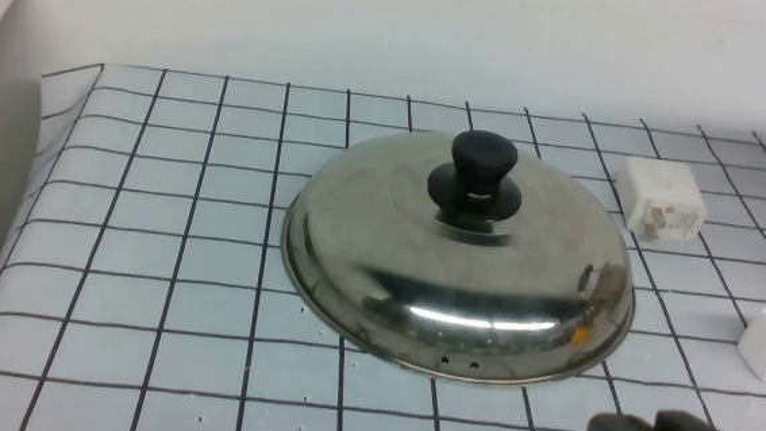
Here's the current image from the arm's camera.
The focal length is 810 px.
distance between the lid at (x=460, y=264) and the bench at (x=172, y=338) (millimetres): 164
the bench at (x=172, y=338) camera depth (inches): 17.3
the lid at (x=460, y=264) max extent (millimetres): 212
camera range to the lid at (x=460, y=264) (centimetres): 45.7
